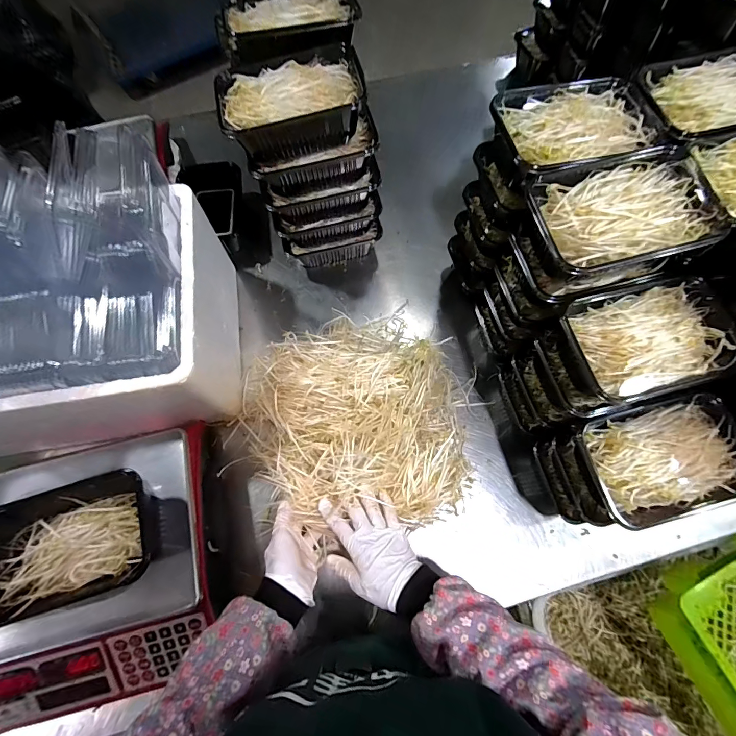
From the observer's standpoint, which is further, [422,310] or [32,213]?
[422,310]

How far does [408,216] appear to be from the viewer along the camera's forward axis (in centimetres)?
77.9

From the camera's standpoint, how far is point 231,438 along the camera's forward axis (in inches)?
24.08

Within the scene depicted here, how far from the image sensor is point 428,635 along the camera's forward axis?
39.3cm

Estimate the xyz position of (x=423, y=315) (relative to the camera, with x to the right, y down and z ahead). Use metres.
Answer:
(0.103, -0.098, 0.694)

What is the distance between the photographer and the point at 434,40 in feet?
7.022

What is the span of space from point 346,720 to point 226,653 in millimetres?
173

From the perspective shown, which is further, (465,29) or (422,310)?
(465,29)

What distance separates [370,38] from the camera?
1.967m

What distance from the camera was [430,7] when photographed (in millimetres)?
2054

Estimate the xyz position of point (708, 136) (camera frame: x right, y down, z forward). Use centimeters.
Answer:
(39.4, -26.7, 43.1)

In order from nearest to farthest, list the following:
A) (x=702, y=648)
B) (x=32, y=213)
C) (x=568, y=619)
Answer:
(x=32, y=213) → (x=702, y=648) → (x=568, y=619)

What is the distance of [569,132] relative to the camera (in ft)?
1.395

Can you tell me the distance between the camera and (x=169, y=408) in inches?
20.66

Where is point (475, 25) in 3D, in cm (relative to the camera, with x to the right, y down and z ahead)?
(60.6, -192.5, 209.5)

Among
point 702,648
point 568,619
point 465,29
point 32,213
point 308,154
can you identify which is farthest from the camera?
point 465,29

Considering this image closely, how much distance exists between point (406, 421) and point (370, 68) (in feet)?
7.511

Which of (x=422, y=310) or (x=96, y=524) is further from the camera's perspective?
(x=422, y=310)

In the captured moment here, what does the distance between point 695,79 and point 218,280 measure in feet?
2.238

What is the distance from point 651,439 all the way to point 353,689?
398 millimetres

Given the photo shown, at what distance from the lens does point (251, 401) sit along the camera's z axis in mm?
607

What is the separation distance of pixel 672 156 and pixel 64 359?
703 millimetres

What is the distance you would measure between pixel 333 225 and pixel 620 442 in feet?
1.709
